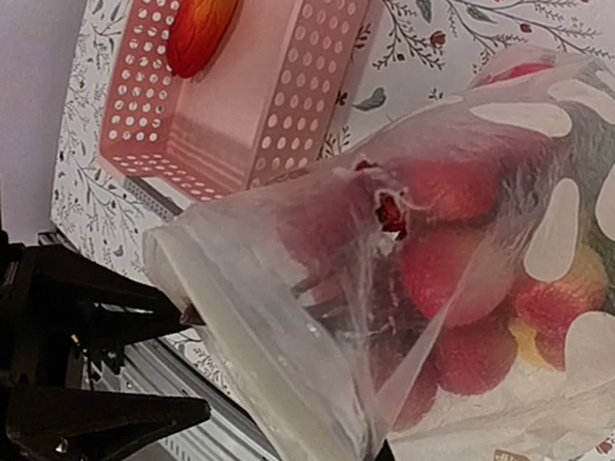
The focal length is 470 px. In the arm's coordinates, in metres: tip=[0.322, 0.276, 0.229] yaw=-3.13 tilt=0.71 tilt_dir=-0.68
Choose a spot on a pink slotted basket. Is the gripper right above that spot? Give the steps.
Pink slotted basket: at (226, 107)
Where the gripper would land: (545, 271)
Error right in the picture ≈ -0.272 m
Error up in the picture ≈ 0.133 m
Picture right, in the arm's axes = (cos(yaw), sin(yaw)) = (cos(-3.13), sin(-3.13)) = (-1.000, -0.012)
Picture up, in the arm's axes = (-sin(yaw), cos(yaw)) = (0.012, -1.000)
Move = error right · picture right + error up · picture up = -0.272 · (-1.000, -0.012) + 0.133 · (0.012, -1.000) = (0.274, -0.130) m
New position = tip + move = (0.322, 0.276) + (0.274, -0.130) = (0.596, 0.146) m
Distance to move = √(0.274² + (-0.130)²) = 0.303 m
Lined up (within 0.02 m)? 0.303 ≥ 0.02, so no
